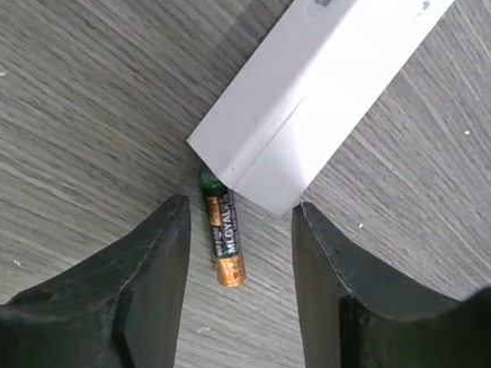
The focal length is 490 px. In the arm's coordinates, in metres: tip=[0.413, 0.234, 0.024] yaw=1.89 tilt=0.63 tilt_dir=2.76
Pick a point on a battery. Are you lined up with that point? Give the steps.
Battery: pixel (230, 256)
Where the gripper would land, going straight down: (232, 199)
Offset right in the picture ≈ -0.001 m
Offset up in the picture ≈ -0.020 m
Picture right, in the arm's axes = (cos(yaw), sin(yaw)) = (cos(1.89), sin(1.89)) = (-0.314, 0.949)
Picture up, in the arm's axes = (-sin(yaw), cos(yaw)) = (-0.949, -0.314)
Move = offset right × picture right + offset up × picture up = -0.001 × (-0.314, 0.949) + (-0.020) × (-0.949, -0.314) = (0.019, 0.005) m
Target = tip + move = (0.413, 0.234) + (0.019, 0.005) = (0.432, 0.239) m
Length of the move = √(0.019² + 0.005²) = 0.01965 m
Lined up (within 0.02 m)? 0.01965 < 0.02, so yes
